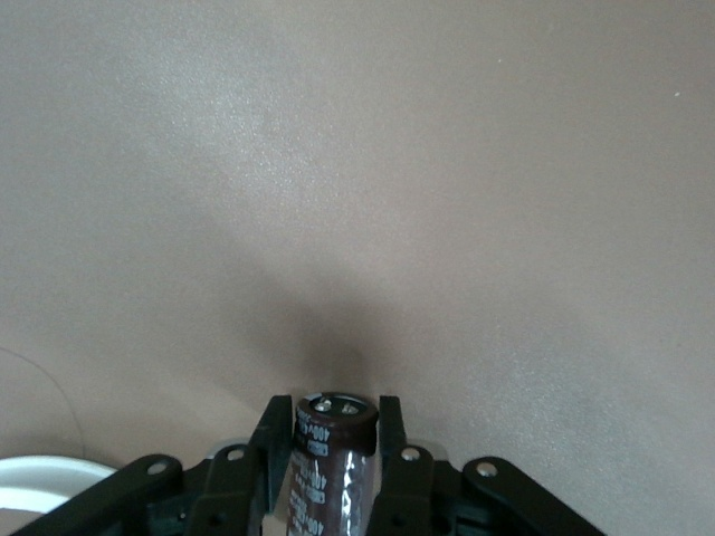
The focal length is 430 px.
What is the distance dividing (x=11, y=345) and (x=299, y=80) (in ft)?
0.51

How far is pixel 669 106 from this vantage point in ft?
0.55

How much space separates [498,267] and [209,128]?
0.12 metres

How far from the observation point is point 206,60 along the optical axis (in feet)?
0.54

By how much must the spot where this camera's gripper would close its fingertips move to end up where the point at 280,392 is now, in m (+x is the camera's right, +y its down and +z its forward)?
(-0.022, -0.014, 0.008)

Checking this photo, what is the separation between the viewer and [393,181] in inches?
6.61

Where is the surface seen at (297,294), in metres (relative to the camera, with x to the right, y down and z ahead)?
(-0.025, 0.008, 0.170)

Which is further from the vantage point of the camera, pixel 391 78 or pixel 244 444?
pixel 391 78

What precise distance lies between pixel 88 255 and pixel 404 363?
0.433 ft

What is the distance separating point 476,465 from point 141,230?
14.5 centimetres

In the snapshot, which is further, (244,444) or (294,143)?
(294,143)

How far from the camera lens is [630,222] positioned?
0.556 feet

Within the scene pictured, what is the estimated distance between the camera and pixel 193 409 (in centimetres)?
17.3

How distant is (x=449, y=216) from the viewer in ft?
0.55

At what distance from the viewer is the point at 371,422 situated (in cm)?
14.9

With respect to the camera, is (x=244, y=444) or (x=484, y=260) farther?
(x=484, y=260)

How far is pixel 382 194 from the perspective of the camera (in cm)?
16.8

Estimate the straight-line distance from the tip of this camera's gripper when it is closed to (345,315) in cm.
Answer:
4.6

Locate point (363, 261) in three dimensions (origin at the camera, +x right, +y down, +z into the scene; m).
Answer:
(0.001, -0.004, 0.170)

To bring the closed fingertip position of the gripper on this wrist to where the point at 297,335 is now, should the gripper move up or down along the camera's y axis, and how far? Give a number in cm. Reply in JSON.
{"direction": "up", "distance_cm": 3.7}

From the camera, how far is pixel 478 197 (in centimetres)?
16.8

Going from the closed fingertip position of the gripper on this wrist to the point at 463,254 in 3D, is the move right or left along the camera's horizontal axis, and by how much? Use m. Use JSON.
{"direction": "right", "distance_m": 0.050}

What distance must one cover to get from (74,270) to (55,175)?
0.04 m

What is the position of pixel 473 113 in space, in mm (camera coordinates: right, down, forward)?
(43, -62, 166)
